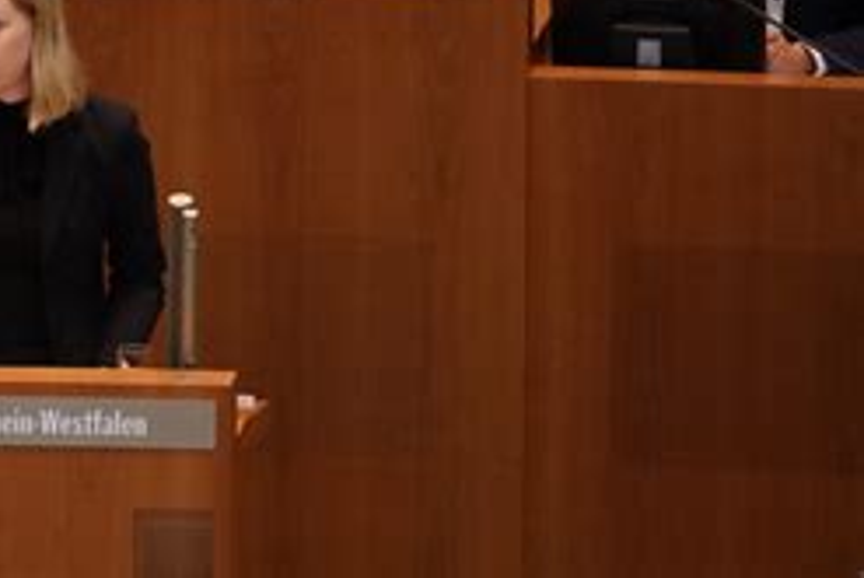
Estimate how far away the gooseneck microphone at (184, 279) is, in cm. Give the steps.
Opposite edges: (183, 192), (182, 367)
Real size parallel to the image plane: about 25.5 cm
Size in pixels = sqrt((183 - 182)^2 + (367 - 192)^2) = 175 px
Focal length: about 6980 px
Distance = focal length * real size / size in pixels = 6980 * 25.5 / 175 = 1017.1 cm
